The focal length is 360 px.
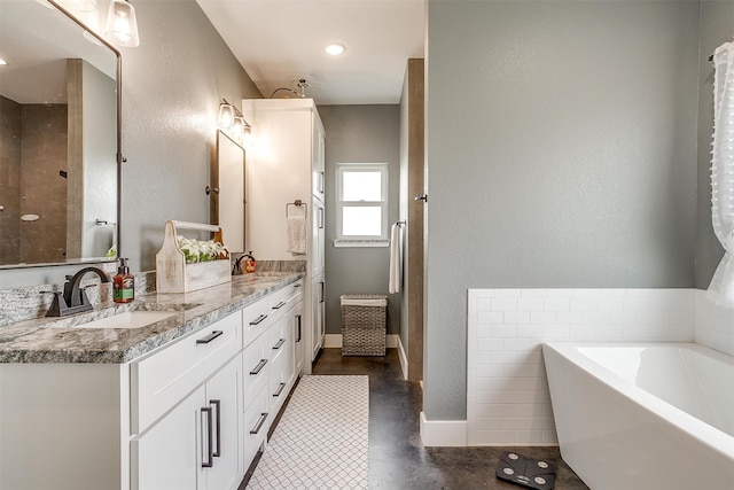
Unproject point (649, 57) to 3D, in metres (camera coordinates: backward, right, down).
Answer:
(-1.95, 1.54, -1.02)

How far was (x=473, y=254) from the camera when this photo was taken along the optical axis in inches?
77.9

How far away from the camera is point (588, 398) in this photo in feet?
4.97

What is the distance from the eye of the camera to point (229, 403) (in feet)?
4.73

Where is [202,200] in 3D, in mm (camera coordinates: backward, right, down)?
(-2432, -1119, -304)

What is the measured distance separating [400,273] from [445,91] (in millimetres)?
1861

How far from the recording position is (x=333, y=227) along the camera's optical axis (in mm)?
3951

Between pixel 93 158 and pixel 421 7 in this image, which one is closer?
pixel 93 158

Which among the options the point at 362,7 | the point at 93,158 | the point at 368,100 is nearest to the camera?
the point at 93,158

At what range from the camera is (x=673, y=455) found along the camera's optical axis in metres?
1.06

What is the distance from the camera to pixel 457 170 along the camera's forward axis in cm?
197

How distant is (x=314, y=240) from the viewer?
3211 mm

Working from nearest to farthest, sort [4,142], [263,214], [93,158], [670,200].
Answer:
[4,142] < [93,158] < [670,200] < [263,214]

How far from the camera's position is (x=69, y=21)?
53.2 inches

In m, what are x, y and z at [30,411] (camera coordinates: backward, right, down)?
(-0.84, -0.79, 0.39)

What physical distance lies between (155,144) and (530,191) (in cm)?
203

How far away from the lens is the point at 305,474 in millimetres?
1742

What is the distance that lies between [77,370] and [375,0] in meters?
2.44

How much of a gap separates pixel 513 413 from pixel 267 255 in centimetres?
218

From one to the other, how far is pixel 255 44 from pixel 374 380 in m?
2.83

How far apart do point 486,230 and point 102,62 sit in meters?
1.96

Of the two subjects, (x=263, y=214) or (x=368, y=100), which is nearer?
(x=263, y=214)

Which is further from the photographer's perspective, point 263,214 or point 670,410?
point 263,214
